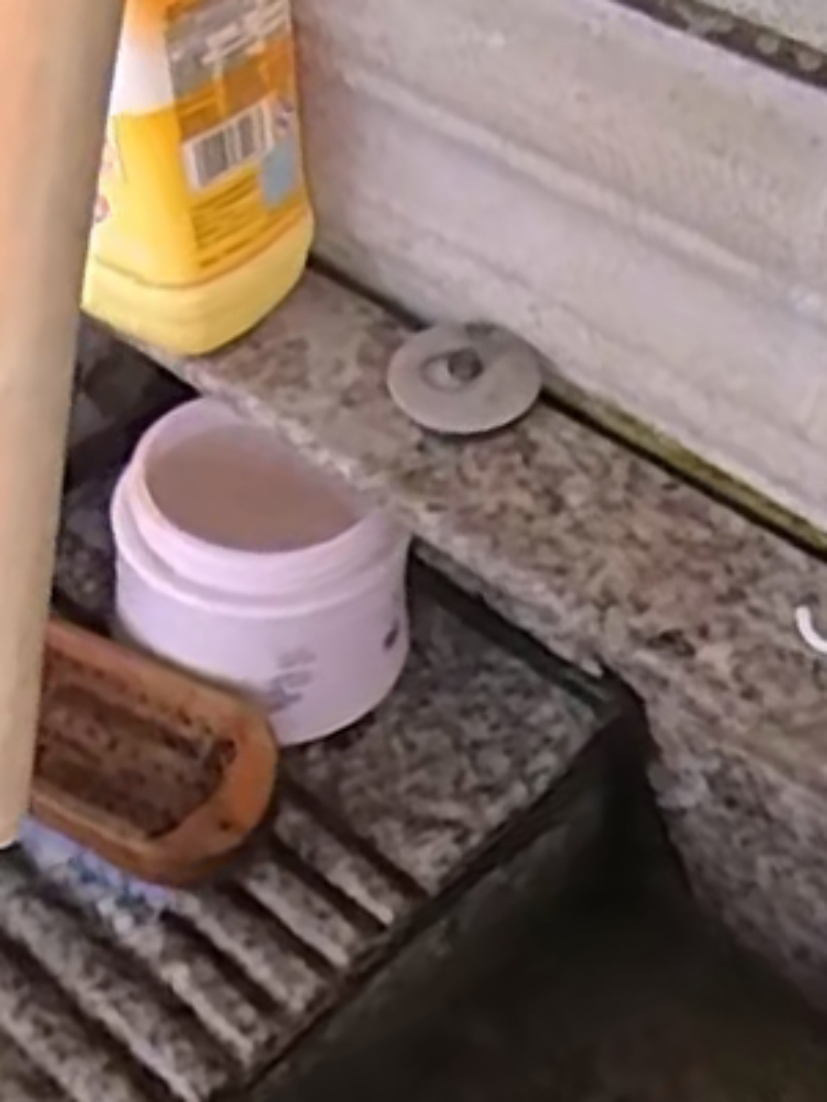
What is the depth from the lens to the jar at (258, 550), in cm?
56.6
